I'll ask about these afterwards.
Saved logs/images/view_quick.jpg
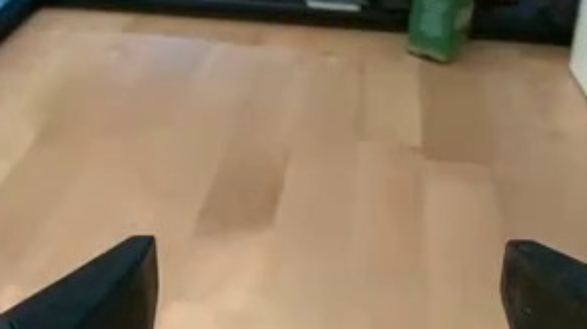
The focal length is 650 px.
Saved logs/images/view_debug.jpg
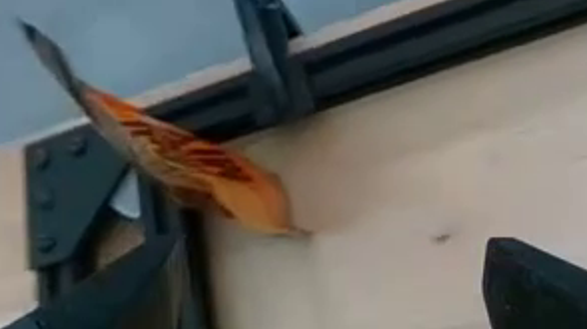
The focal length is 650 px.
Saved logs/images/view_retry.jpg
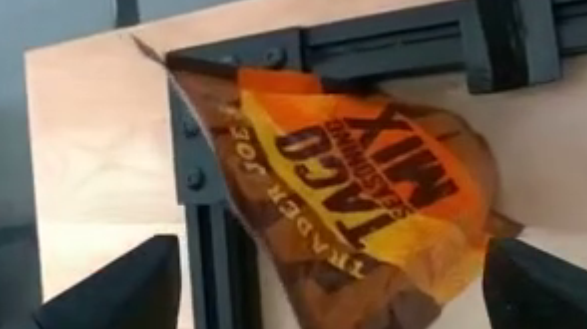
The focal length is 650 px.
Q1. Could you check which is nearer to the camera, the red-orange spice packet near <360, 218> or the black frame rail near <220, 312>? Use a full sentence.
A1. In the comparison between the red-orange spice packet near <360, 218> and the black frame rail near <220, 312>, the closer to the camera is the red-orange spice packet.

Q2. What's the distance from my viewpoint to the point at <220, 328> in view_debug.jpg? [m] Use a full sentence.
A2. The estimated depth of the point at <220, 328> in view_debug.jpg from the camera is 0.270 meters.

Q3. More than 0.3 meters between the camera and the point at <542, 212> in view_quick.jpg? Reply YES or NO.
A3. YES

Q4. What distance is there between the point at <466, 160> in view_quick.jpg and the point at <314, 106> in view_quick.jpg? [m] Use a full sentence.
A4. The 3D distance between the point at <466, 160> in view_quick.jpg and the point at <314, 106> in view_quick.jpg comes to 0.125 meters.

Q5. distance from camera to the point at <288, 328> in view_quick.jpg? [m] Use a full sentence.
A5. The image puts the point at <288, 328> in view_quick.jpg at a depth of 0.342 meters.

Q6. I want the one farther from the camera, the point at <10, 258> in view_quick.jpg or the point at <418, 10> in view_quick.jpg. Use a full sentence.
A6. Out of the point at <10, 258> in view_quick.jpg and the point at <418, 10> in view_quick.jpg, the one further from the camera is the point at <418, 10> in view_quick.jpg.

